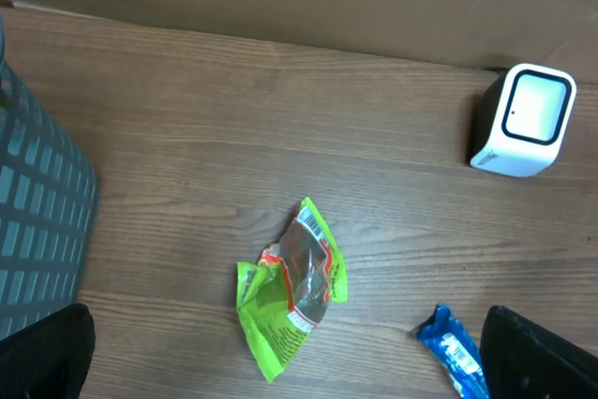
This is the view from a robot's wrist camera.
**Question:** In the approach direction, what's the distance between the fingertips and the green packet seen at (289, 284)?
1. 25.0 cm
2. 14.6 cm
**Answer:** 1.

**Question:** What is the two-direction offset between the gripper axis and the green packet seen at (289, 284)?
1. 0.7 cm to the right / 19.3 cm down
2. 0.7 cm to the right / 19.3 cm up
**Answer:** 1.

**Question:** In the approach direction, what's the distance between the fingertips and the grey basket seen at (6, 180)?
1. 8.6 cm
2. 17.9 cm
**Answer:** 2.

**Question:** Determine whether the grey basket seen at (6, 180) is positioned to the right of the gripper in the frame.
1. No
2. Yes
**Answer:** 1.

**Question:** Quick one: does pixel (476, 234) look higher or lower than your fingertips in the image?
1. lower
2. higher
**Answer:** 2.

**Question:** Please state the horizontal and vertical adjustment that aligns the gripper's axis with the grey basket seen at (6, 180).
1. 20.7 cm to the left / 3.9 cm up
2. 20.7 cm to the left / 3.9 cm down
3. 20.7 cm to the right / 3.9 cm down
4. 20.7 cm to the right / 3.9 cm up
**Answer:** 2.

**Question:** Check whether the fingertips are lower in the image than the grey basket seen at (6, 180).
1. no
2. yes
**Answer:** 2.

